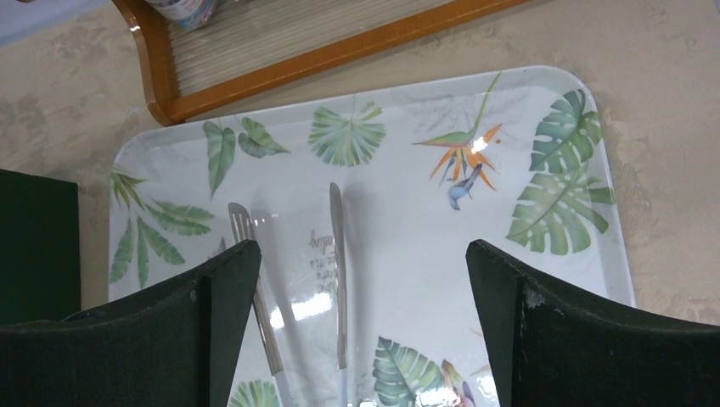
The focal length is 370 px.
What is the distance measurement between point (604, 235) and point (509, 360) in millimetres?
231

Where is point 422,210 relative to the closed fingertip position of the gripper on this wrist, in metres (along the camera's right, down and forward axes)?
(0.049, -0.014, 0.167)

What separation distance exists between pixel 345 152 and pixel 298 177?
1.93 inches

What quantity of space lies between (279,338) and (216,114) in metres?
0.223

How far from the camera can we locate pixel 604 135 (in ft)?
0.993

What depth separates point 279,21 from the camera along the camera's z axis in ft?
1.206

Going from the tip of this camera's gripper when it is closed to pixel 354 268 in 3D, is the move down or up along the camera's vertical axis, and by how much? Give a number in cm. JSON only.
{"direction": "down", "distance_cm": 3.6}

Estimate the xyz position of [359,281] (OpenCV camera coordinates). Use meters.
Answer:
(-0.006, 0.063, 0.316)

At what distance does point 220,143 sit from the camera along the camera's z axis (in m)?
0.358

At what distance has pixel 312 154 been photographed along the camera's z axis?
1.116 feet

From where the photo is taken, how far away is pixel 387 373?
0.301 m

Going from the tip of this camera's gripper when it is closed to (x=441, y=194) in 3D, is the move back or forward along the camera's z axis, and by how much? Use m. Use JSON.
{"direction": "forward", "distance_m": 0.166}

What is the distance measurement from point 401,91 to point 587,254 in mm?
207

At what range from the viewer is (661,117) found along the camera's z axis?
296 mm

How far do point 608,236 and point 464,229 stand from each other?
0.361 feet

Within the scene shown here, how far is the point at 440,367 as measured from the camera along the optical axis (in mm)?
295

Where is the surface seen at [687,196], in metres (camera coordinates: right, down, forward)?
(0.253, -0.009, 0.285)

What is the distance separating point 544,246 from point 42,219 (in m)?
0.456

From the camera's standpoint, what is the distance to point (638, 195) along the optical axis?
29.2 centimetres

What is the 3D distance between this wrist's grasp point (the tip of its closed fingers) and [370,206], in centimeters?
17.5

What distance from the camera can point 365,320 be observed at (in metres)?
0.310

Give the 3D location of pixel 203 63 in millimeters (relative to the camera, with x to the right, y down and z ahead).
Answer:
(-169, -150, 376)

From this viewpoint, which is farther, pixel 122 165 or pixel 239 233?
pixel 122 165

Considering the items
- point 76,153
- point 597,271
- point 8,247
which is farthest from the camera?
point 76,153

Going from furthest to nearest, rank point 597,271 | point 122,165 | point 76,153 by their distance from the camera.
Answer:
point 76,153, point 122,165, point 597,271

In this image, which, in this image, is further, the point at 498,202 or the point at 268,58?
the point at 268,58

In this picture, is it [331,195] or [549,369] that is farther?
[331,195]
